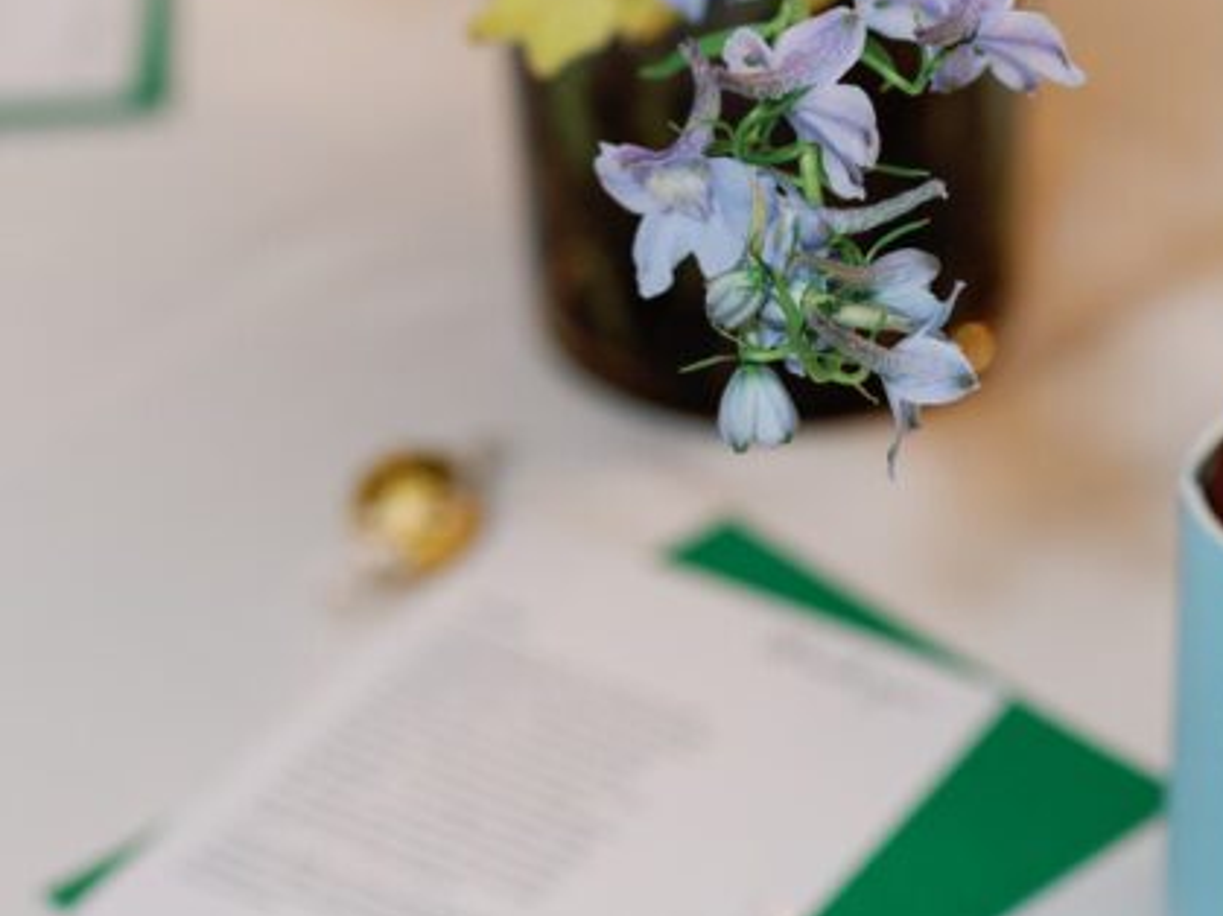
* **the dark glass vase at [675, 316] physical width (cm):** 10.3
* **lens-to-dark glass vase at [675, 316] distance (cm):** 97.8
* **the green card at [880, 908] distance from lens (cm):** 89.7
